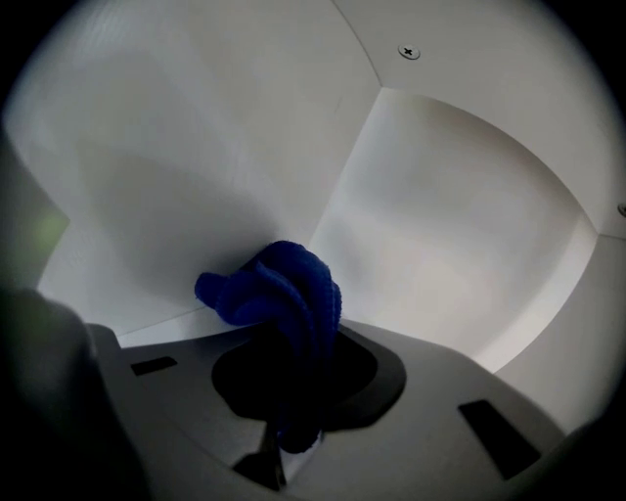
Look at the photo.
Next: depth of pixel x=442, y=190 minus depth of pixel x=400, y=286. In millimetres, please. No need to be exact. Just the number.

-31

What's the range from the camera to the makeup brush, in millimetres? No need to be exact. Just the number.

not in this picture

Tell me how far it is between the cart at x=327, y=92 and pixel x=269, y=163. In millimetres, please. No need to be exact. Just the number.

not in this picture

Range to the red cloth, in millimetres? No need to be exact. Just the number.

not in view

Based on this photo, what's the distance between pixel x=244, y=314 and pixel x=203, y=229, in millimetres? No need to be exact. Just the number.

62

